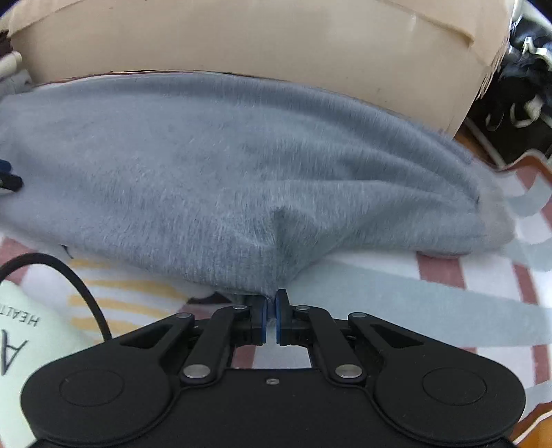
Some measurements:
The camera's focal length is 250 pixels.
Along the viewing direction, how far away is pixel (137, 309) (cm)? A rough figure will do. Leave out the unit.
14
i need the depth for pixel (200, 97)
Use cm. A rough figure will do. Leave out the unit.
30
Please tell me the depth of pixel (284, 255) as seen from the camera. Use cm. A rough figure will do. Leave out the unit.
17
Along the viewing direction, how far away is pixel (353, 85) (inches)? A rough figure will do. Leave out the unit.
16
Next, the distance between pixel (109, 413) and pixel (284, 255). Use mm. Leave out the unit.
141
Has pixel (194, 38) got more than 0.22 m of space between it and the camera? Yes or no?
Yes.
